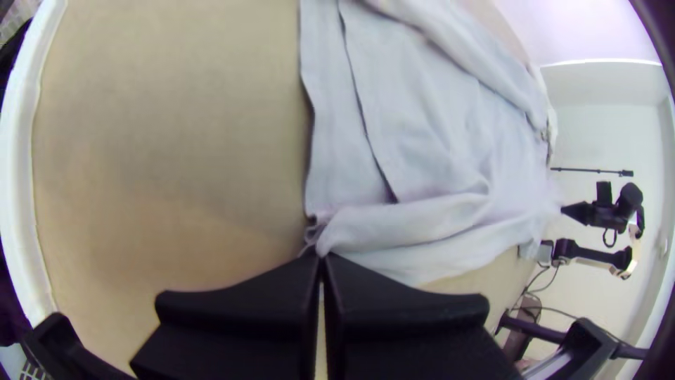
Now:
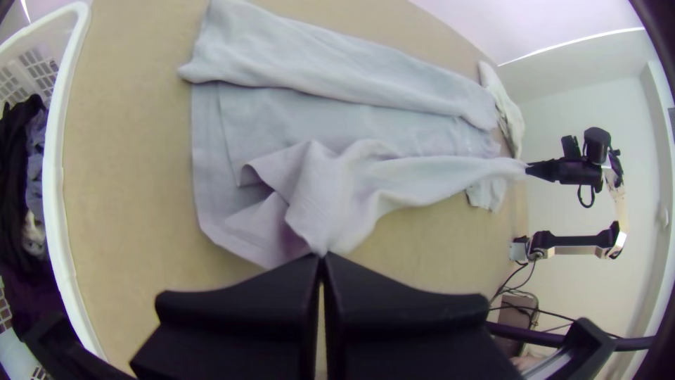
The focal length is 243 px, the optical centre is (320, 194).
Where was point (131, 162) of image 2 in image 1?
[178, 75]
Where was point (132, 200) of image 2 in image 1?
[171, 147]
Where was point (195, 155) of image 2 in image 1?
[306, 81]
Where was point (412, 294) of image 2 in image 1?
on the gripper
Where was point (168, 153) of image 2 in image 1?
[256, 68]
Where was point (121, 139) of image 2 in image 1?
[163, 34]
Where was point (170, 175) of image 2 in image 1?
[257, 107]
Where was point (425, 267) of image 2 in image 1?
[494, 264]
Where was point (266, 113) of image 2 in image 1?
[398, 52]
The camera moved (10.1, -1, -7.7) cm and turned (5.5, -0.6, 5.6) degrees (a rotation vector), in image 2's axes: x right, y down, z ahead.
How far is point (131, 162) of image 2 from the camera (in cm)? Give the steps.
In image 1: (178, 75)
Lens distortion: too large to triangulate
Depth ~ 16.7 cm
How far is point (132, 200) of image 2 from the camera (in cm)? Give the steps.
In image 1: (171, 147)
Lens distortion: too large to triangulate
Depth ~ 16.6 cm
